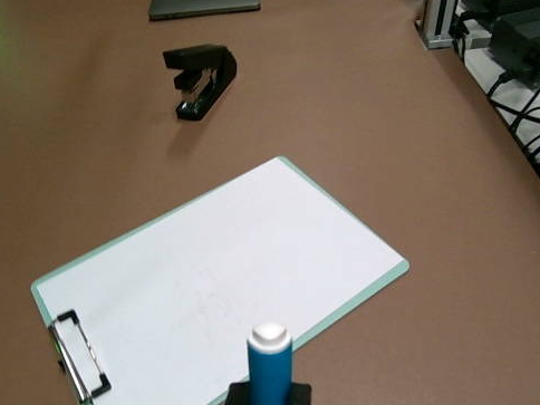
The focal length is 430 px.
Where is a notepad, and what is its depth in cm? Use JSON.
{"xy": [170, 298], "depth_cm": 40.7}
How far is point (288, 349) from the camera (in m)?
0.145
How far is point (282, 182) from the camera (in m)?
0.504
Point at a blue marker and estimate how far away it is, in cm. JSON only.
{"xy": [269, 341], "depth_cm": 14.2}
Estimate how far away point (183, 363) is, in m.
0.365
